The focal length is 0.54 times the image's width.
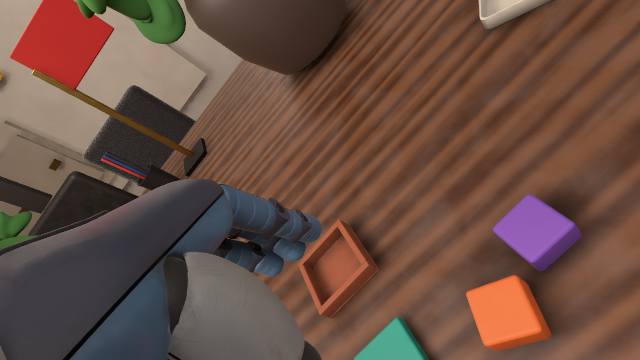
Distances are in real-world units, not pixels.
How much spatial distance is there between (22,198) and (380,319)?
230.3 cm

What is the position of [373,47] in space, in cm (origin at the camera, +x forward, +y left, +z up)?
(69.4, -10.6, 26.2)

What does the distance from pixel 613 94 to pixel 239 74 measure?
1.058 metres

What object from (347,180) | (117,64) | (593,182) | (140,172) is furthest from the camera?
(117,64)

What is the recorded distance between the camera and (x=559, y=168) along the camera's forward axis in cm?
35.5

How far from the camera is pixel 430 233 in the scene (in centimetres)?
42.4

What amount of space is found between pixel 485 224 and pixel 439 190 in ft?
0.247

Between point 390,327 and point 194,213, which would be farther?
point 390,327

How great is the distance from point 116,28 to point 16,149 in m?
1.398

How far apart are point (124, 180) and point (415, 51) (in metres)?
3.819

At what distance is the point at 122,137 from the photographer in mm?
1907

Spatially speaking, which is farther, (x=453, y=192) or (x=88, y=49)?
(x=88, y=49)

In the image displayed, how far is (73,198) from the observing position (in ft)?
6.473

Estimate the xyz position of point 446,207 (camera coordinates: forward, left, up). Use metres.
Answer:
(0.424, -0.153, -0.033)

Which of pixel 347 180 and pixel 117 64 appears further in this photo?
pixel 117 64

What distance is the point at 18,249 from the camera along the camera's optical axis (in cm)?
6.4

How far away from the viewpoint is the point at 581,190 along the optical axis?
333mm

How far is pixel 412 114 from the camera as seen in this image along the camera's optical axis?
1.757 feet

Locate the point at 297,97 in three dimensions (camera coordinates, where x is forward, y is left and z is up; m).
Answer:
(0.825, 0.053, 0.194)

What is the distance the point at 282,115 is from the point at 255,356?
789 mm

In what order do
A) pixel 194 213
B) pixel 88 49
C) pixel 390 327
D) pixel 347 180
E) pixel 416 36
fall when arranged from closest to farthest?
pixel 194 213 → pixel 390 327 → pixel 347 180 → pixel 416 36 → pixel 88 49

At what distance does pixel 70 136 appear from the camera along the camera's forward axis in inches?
129.78

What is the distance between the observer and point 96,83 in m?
3.148
